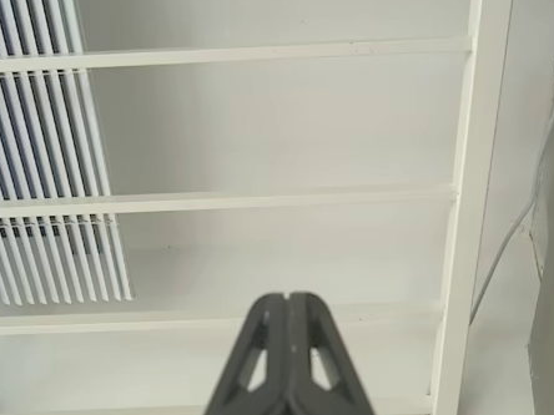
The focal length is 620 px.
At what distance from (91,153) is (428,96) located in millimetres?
551

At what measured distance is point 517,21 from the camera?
93.9 centimetres

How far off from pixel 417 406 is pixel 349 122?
495 mm

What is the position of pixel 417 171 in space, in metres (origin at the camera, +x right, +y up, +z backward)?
(0.250, 0.061, -1.088)

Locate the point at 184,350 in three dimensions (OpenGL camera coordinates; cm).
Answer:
(-16.5, -26.0, -107.3)

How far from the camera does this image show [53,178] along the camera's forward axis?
34.24 inches

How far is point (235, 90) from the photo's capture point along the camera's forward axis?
103.0cm

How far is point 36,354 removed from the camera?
1.071m

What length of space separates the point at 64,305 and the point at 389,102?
63.9 cm

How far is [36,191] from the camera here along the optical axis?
2.880 feet

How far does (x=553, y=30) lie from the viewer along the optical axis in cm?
94.3

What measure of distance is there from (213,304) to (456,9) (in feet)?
2.081

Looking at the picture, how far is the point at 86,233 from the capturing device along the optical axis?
93.5cm

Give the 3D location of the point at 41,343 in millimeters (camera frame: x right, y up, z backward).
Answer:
(-425, -248, -1078)

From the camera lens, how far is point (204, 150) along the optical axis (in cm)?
107.4

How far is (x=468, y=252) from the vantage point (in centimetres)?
86.9

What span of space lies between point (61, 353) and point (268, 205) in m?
0.515

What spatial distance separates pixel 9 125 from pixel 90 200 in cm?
14.6

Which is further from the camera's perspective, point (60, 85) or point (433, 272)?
point (433, 272)
